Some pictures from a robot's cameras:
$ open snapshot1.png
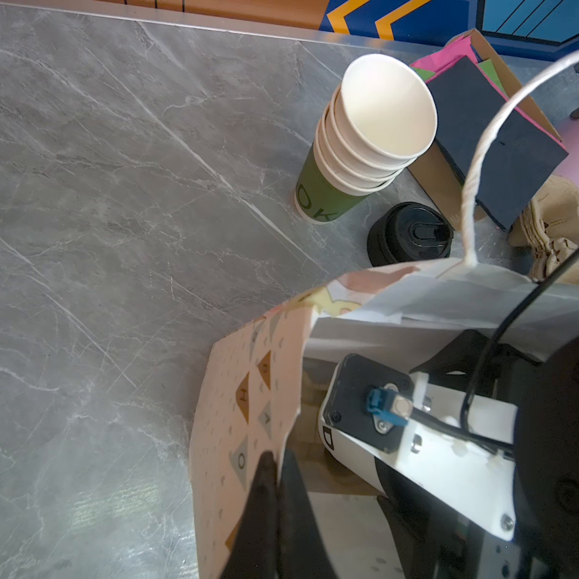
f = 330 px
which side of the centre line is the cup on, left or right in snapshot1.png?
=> Right
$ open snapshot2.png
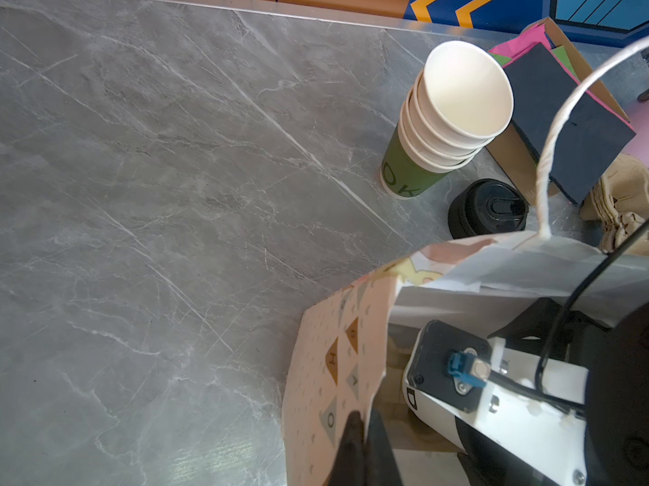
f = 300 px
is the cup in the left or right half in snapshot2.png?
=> Right
